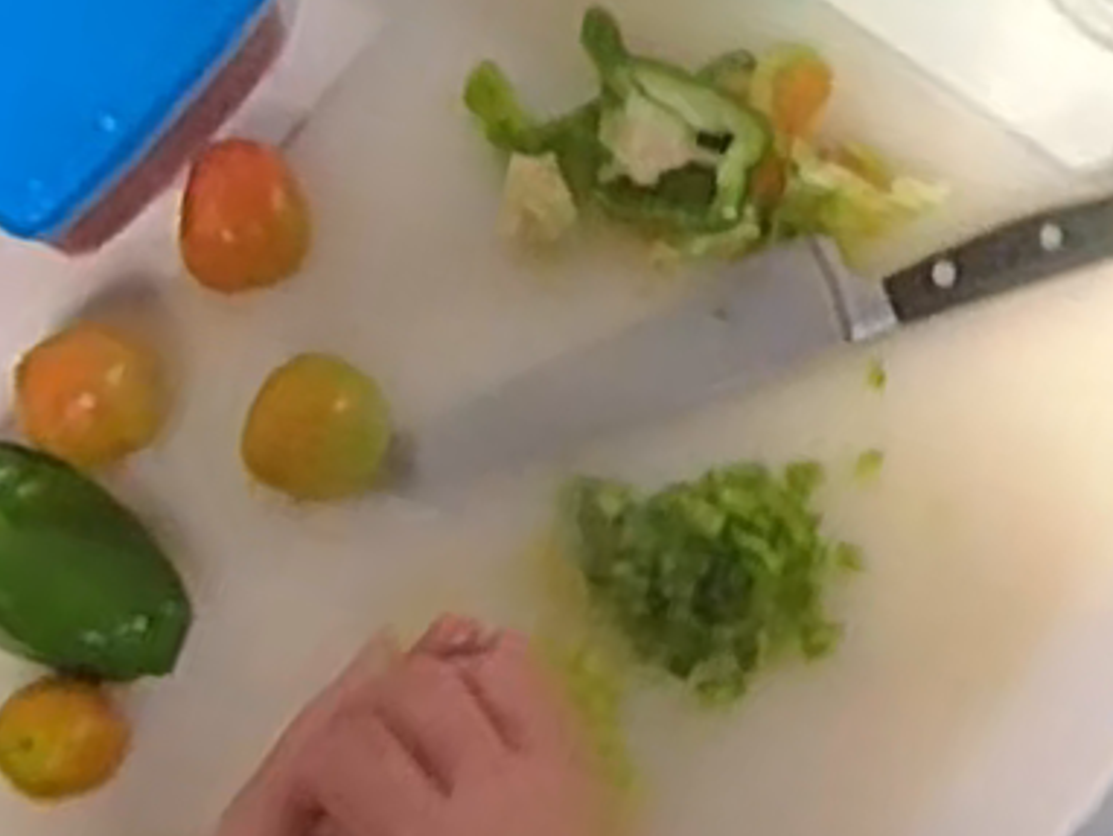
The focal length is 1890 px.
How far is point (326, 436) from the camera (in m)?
0.594
